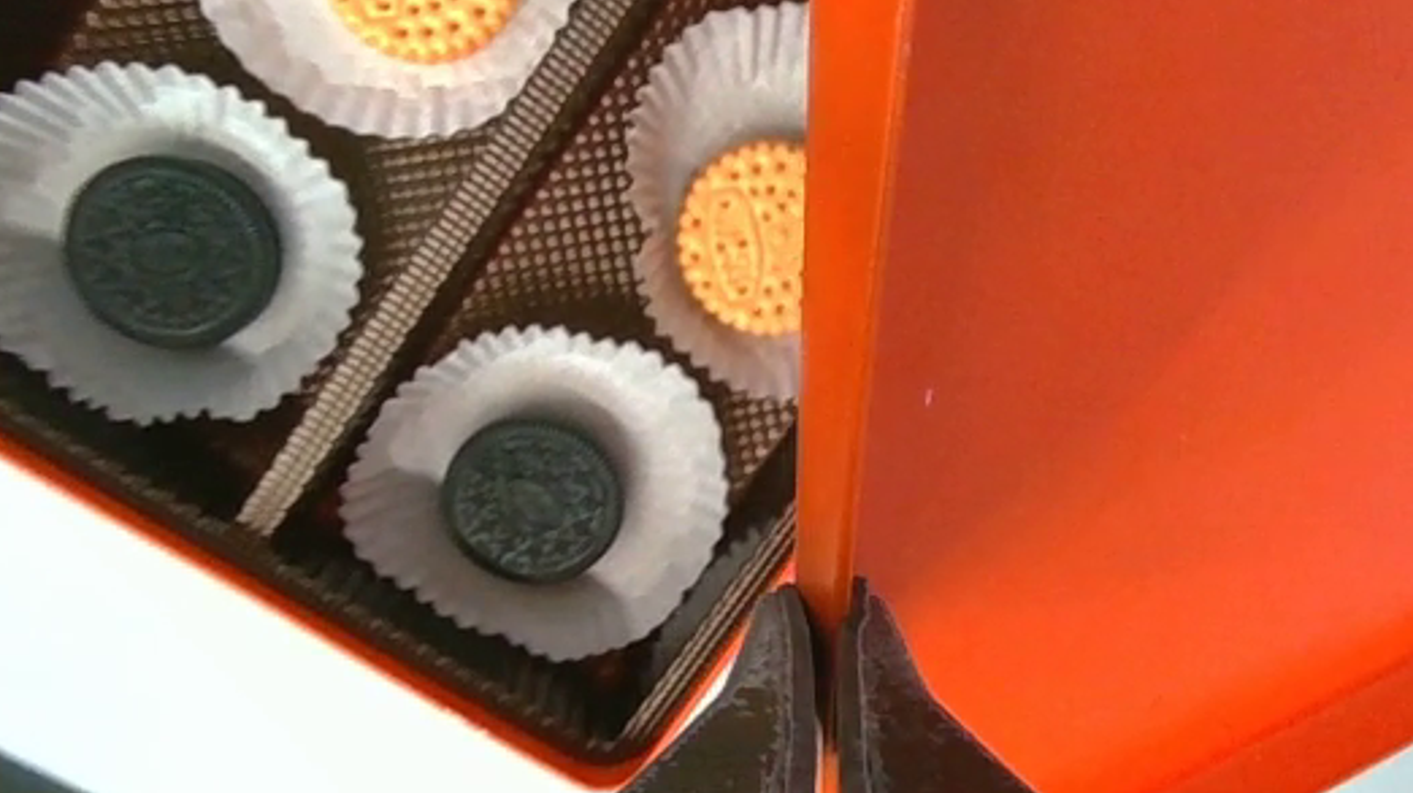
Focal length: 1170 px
is the round black cookie at column 174, row 236 thinner than 70 millimetres across

yes

So which is further, the lid at column 1392, row 196 or the round black cookie at column 174, row 236?

the round black cookie

